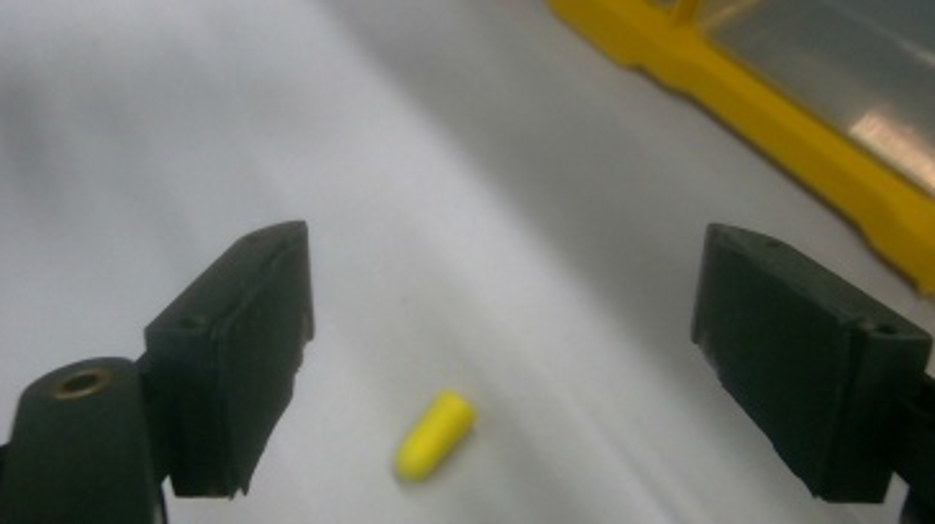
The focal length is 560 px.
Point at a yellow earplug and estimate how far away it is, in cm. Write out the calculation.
Location: (435, 435)
Edges: (403, 480), (463, 399)
Size in pixels = √((463 - 403)² + (480 - 399)²) = 101 px
True size ≈ 2.5 cm
Distance from the camera = focal length · true size / size in pixels = 560 · 2.5 / 101 = 13.9 cm
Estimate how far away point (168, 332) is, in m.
0.064
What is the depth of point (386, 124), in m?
0.223
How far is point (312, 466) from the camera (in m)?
0.152
